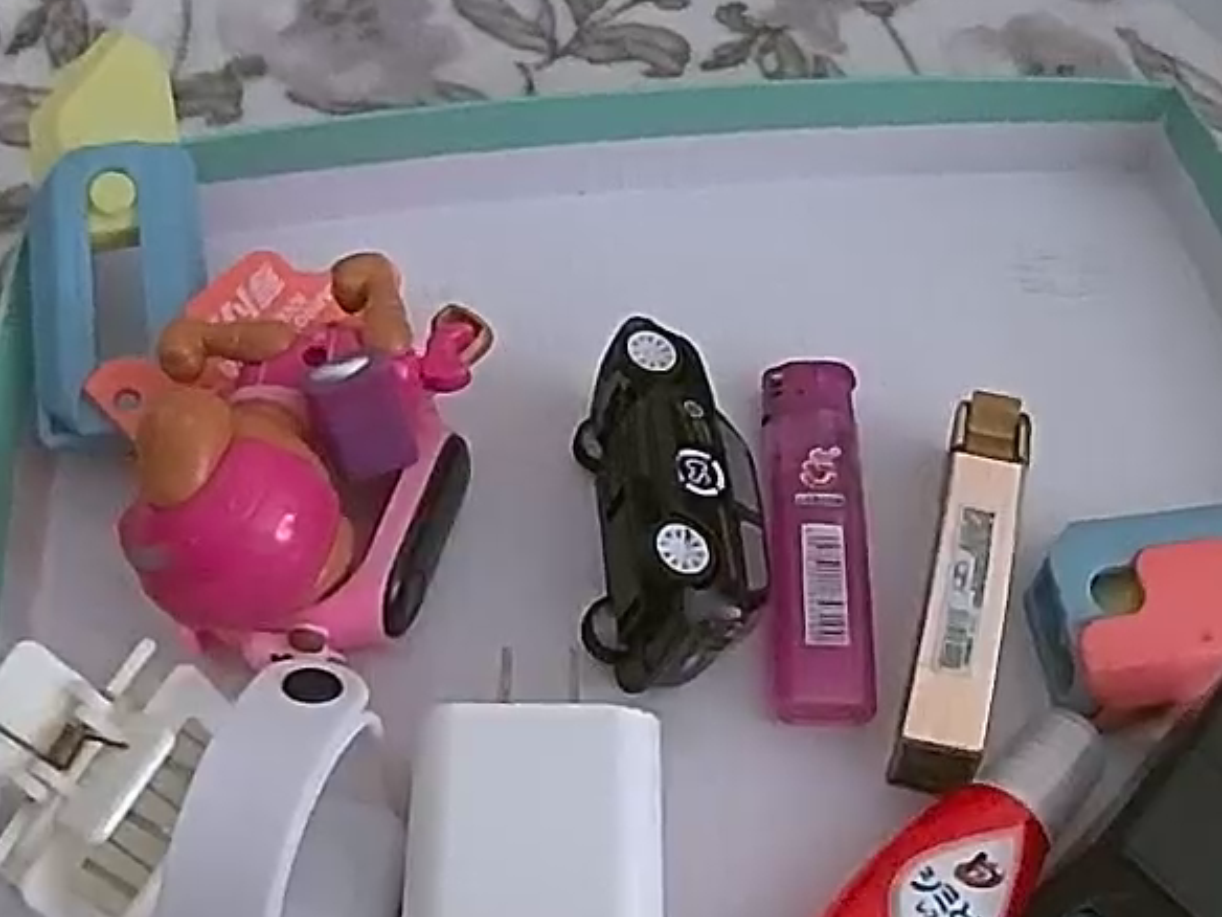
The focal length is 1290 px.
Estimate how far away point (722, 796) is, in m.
0.232
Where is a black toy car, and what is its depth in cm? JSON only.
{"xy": [668, 503], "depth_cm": 22.9}
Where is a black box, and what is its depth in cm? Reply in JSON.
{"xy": [1208, 828], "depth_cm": 18.1}
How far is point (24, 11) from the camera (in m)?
0.370
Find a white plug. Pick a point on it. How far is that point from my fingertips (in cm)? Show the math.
Where the fingertips would meet: at (506, 876), depth ≈ 12.9 cm
White plug: at (532, 832), depth ≈ 20.3 cm
Forward = object depth - fingertip depth = 20.3 - 12.9 = 7.4 cm
Right of the fingertips ≈ 0.5 cm
Down from the fingertips ≈ 1.4 cm
Total distance = √(forward² + right² + down²) = √(7.4² + 0.5² + 1.4²) = 7.5 cm
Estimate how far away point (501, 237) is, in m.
0.308
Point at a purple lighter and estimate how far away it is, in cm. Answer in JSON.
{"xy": [815, 539], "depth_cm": 24.7}
